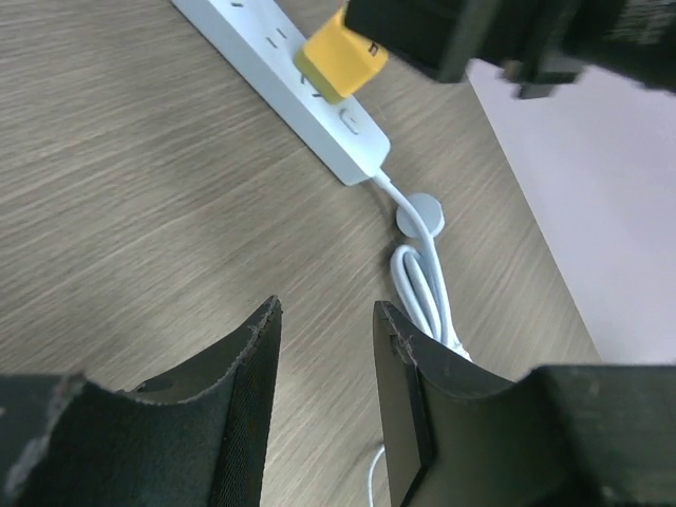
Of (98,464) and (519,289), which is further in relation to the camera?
(519,289)

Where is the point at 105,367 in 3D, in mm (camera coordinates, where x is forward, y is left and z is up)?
(192, 110, -52)

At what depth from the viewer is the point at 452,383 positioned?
0.238ft

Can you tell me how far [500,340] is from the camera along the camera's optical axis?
405 mm

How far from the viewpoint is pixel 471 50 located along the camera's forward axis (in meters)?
0.173

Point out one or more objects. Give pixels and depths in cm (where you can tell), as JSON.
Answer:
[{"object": "white cord", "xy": [423, 269]}, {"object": "plug", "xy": [340, 58], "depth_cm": 24.8}, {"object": "strip", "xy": [349, 148], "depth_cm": 28.5}]

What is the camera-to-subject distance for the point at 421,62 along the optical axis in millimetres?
178

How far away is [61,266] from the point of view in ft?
0.621

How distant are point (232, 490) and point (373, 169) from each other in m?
0.249

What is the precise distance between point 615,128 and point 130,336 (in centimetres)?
50.6

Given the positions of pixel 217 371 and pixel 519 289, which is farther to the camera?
pixel 519 289

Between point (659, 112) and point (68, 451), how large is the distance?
54.6cm

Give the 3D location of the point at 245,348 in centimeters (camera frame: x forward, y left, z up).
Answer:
(9.7, 2.2, -2.2)

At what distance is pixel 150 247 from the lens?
216 millimetres

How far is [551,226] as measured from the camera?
1.725ft

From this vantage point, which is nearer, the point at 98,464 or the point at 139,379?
the point at 98,464

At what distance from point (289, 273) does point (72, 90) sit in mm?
152

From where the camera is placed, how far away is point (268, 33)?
10.15 inches
